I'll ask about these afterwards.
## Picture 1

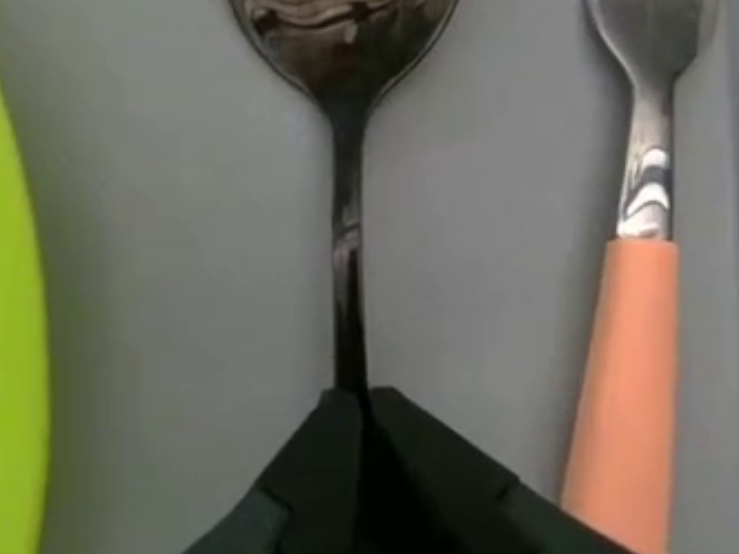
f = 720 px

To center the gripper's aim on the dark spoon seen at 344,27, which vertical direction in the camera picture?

up

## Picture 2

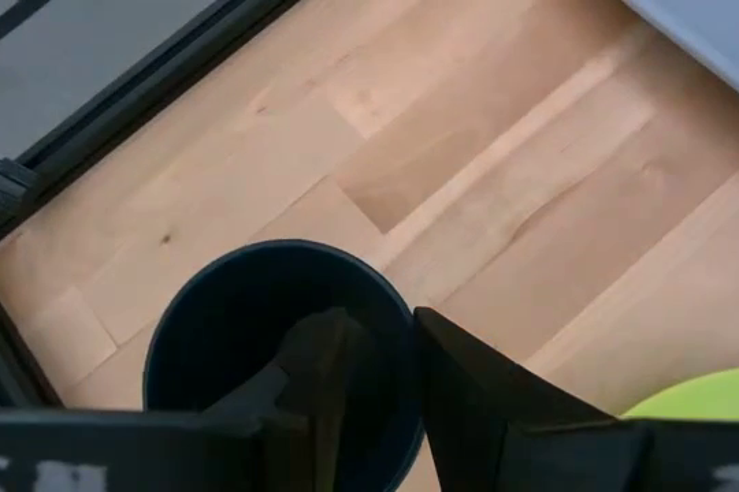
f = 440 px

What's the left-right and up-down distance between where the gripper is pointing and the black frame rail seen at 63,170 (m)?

0.17 meters to the left and 0.01 meters up

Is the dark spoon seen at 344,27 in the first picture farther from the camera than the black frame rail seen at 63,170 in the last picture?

nope

